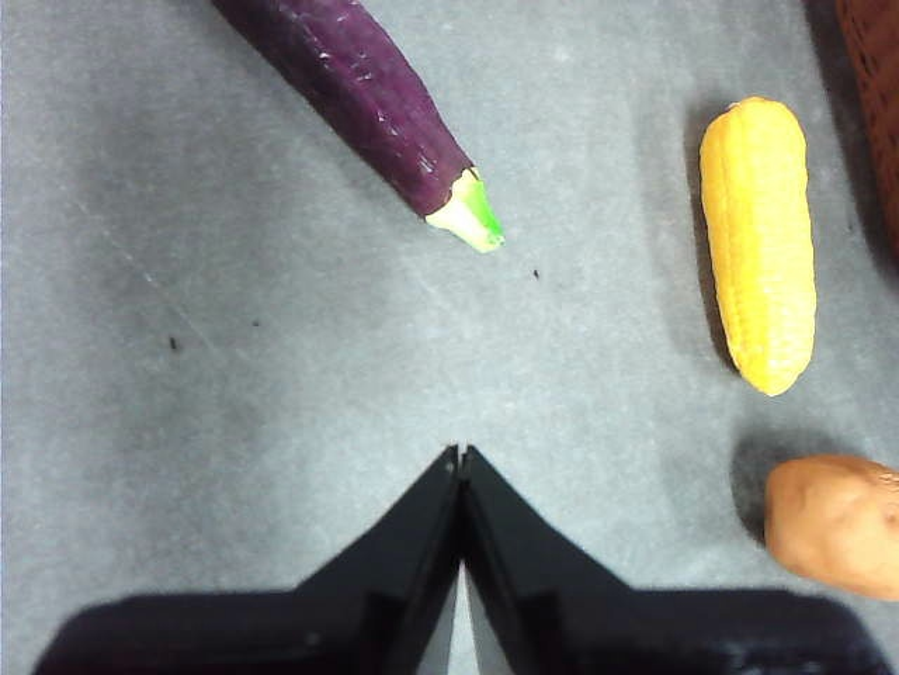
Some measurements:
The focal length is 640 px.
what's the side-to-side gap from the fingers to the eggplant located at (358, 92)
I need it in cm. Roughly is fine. 4 centimetres left
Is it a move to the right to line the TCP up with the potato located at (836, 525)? Yep
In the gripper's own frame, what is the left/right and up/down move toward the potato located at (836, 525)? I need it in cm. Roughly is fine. 15 centimetres right and 9 centimetres down
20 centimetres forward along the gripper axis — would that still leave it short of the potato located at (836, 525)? Nope
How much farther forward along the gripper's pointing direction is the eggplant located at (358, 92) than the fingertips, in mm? About 133 millimetres
